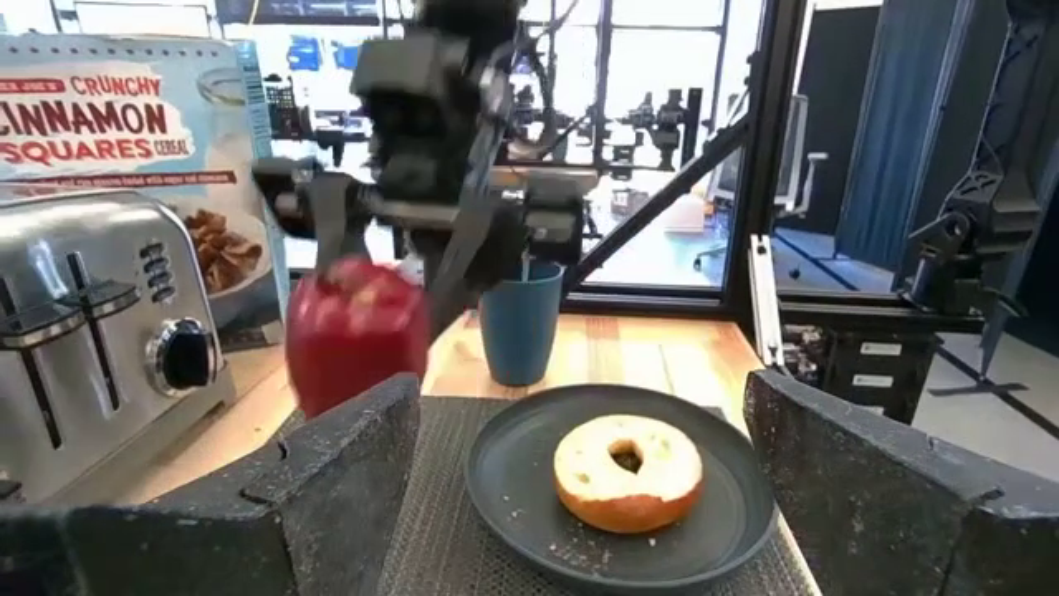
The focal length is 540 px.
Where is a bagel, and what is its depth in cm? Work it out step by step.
Location: (637, 504)
Edges: (555, 474), (702, 474)
Size in pixels = 702 - 555 = 147 px
Actual size: about 9.1 cm
Distance = focal length * actual size / size in pixels = 540 * 9.1 / 147 = 33.4 cm
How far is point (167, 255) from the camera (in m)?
0.370
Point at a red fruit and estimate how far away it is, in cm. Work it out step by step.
Location: (358, 328)
Edges: (287, 352), (426, 302)
Size in pixels = sqrt((426 - 287)^2 + (352 - 302)^2) = 148 px
Actual size: about 5.7 cm
Distance = focal length * actual size / size in pixels = 540 * 5.7 / 148 = 20.8 cm
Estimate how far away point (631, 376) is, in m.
0.513
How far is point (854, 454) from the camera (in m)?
0.075
